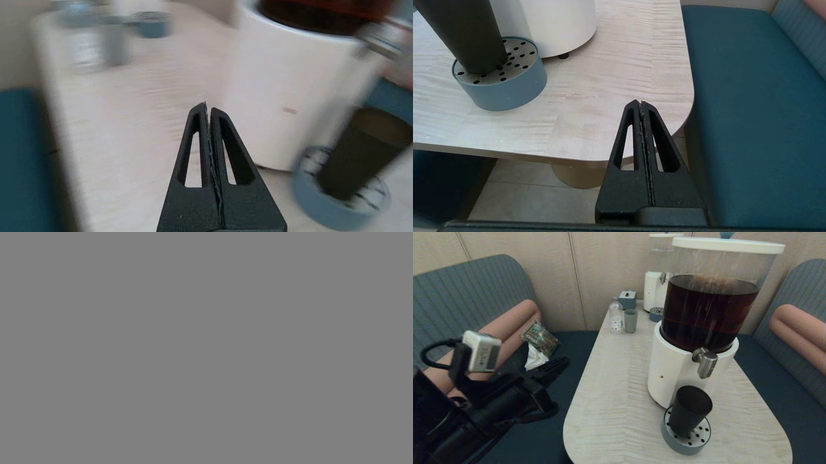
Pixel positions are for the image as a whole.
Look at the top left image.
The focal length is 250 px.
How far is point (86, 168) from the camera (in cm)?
42.9
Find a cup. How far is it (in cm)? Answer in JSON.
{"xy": [358, 158], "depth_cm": 30.9}
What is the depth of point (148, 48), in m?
0.806
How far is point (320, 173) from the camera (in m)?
0.372
